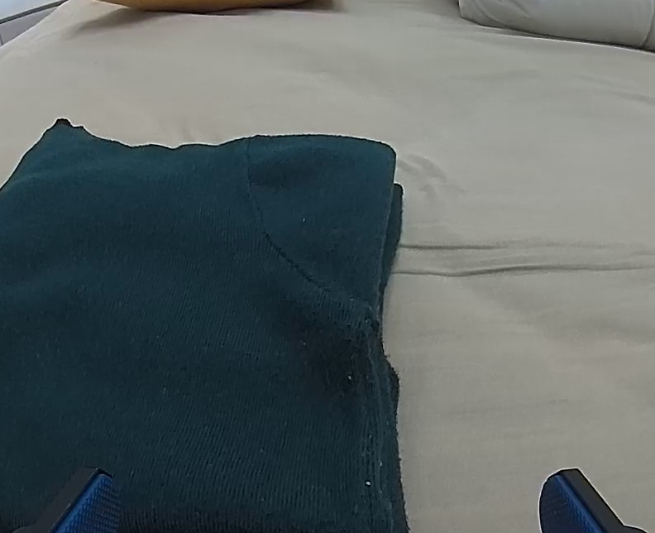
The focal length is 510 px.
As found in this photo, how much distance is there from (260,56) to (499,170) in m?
0.298

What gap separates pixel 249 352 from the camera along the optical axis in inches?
7.04

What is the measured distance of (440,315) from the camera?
21.7 centimetres

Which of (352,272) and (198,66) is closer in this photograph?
(352,272)

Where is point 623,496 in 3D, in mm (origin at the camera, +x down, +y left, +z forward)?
(79, -108, 148)

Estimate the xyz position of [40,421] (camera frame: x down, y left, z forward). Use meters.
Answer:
(0.053, 0.106, 0.161)

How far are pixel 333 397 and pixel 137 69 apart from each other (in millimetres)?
467

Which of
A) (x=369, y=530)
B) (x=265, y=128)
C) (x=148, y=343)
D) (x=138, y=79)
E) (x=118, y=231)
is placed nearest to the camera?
(x=369, y=530)

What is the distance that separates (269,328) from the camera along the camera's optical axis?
18.6 cm

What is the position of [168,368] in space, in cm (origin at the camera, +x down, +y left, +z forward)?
(3.5, 5.7, 17.5)

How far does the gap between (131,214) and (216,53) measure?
351 mm

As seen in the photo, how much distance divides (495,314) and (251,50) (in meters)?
0.419

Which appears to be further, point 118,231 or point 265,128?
point 265,128

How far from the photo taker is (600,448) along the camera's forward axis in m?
0.164

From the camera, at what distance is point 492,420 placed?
0.176 m

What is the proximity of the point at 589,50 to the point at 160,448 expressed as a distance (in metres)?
0.629

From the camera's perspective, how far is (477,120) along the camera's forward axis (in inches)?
14.60

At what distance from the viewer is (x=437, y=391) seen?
0.187 m

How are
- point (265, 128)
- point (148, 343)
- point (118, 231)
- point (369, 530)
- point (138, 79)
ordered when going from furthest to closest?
point (138, 79), point (265, 128), point (118, 231), point (148, 343), point (369, 530)

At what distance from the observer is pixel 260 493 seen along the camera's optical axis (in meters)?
0.143

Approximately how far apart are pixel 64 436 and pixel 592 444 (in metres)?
0.195

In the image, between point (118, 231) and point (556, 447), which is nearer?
point (556, 447)

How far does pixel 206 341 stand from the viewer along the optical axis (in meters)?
0.183
